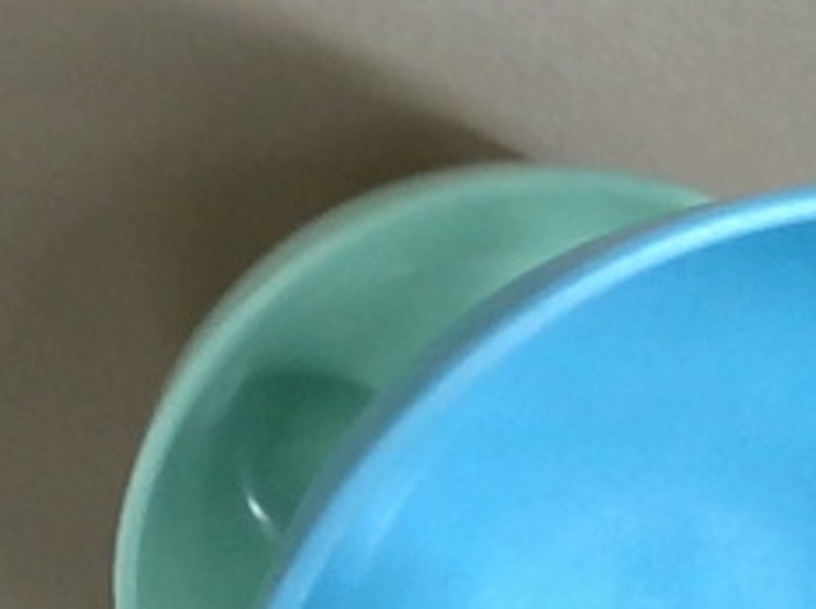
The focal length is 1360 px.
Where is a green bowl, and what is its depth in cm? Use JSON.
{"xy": [372, 281], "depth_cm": 23.0}
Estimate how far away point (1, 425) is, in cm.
25.7
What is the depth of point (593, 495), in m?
0.18
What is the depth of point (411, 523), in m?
0.17
